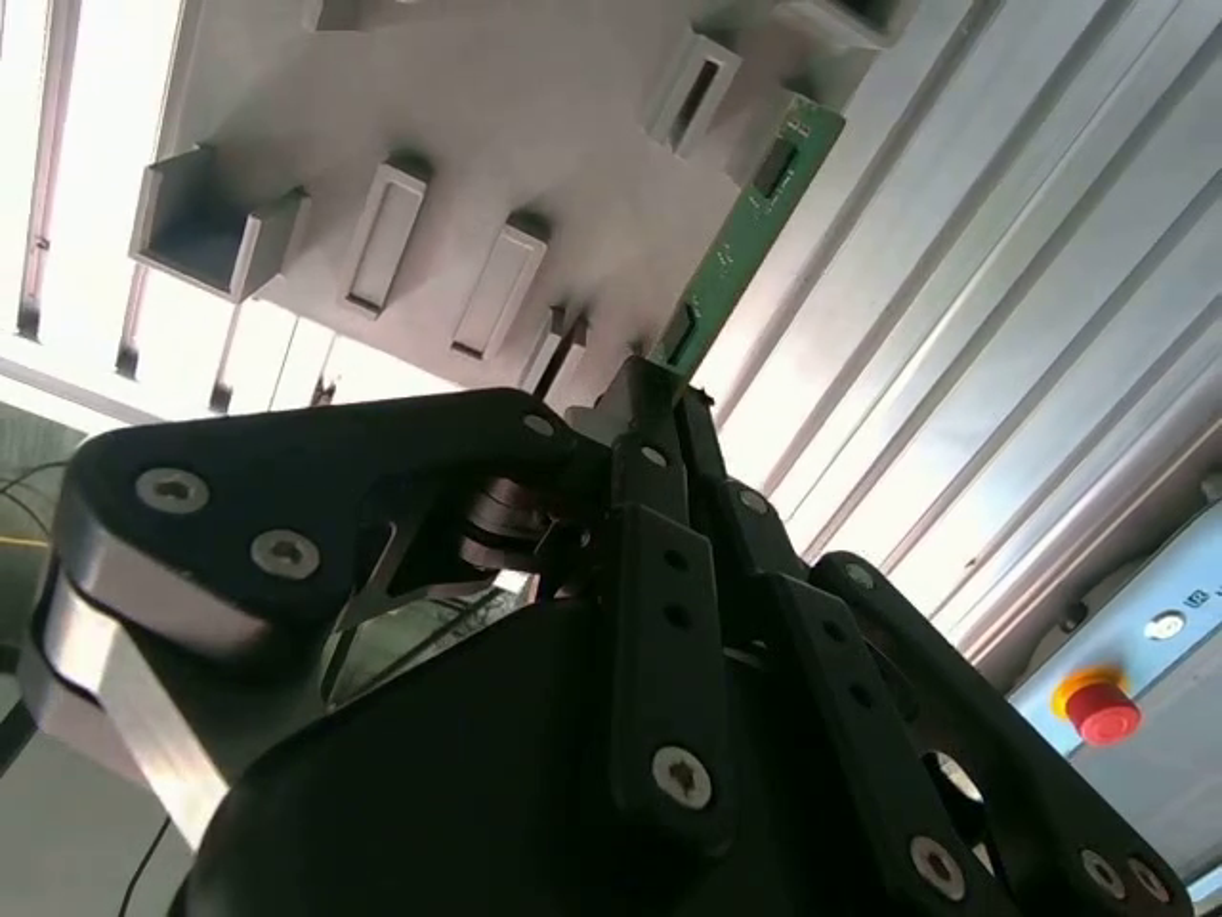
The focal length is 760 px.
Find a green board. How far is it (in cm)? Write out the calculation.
Position in the image: (808, 132)
Opposite edges: (674, 368), (820, 108)
Apparent size = sqrt((820 - 674)**2 + (368 - 108)**2) = 298 px
Physical size ~ 6.1 cm
Depth = focal length * physical size / apparent size = 760 * 6.1 / 298 = 15.6 cm
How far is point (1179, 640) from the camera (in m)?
0.351
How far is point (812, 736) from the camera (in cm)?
8.2
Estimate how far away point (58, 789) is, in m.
1.279
